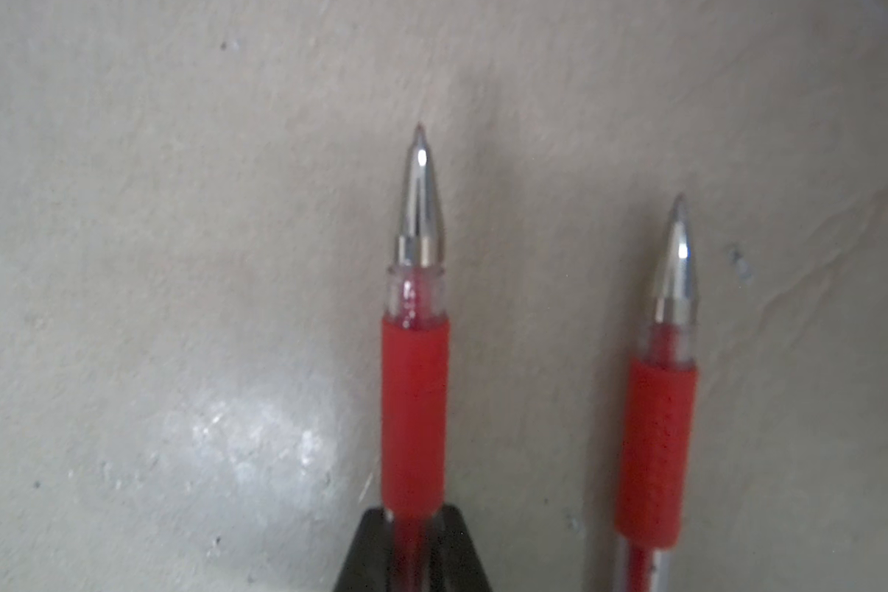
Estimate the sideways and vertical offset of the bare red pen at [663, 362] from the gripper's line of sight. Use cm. Right 4.3 centimetres and up 3.6 centimetres.
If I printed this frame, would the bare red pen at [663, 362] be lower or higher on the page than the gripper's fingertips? Higher.
